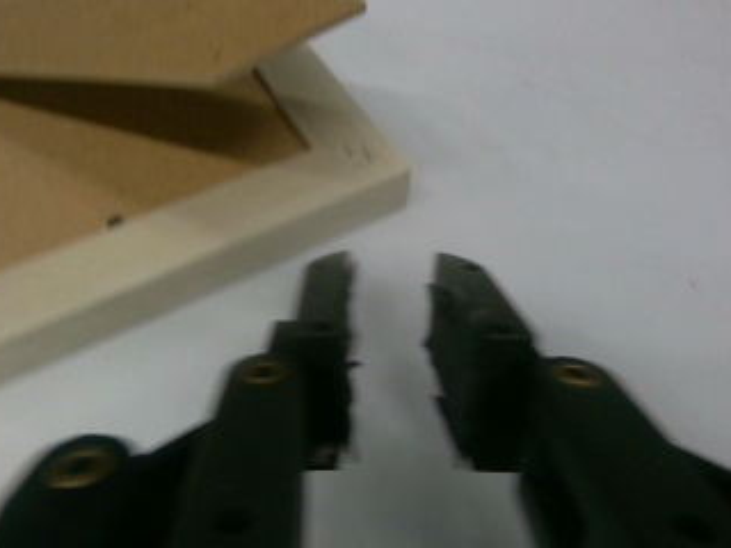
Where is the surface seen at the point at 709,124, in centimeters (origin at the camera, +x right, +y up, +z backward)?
(13.3, 5.8, -19.8)

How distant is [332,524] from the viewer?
120 millimetres

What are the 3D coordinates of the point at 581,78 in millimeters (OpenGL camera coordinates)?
(90, 82, -211)

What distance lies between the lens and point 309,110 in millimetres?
175

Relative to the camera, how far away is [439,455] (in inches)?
5.11

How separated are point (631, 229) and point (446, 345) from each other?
0.370 ft

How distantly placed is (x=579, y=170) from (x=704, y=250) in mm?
48

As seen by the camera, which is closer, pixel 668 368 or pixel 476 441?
pixel 476 441

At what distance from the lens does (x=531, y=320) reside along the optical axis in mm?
151

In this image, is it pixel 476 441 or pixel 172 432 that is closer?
pixel 476 441

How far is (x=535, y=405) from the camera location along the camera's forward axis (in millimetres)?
72

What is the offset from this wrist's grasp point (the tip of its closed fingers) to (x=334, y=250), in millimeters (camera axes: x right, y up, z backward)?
(-14, 14, -52)

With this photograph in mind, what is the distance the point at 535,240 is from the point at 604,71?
99 millimetres

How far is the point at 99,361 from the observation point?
0.141m

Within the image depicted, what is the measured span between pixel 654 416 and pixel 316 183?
0.117m

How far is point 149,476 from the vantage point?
2.37 inches

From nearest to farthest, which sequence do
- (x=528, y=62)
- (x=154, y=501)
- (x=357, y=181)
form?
(x=154, y=501) < (x=357, y=181) < (x=528, y=62)

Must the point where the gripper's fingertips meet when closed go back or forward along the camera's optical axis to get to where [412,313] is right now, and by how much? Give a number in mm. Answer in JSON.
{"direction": "forward", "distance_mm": 38}

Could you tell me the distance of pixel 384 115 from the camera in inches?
7.80

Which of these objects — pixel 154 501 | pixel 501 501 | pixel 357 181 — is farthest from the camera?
pixel 357 181

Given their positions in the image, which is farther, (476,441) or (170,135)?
(170,135)

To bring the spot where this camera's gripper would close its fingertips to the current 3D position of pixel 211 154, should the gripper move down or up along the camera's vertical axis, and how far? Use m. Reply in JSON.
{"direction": "up", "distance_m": 0.047}

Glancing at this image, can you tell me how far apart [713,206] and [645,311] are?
0.054 metres

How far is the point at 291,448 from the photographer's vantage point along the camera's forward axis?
57 millimetres

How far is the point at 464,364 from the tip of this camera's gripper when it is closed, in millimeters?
35

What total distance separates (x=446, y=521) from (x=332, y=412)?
0.062 metres

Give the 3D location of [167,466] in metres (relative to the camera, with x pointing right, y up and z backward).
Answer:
(-0.026, -0.025, -0.063)
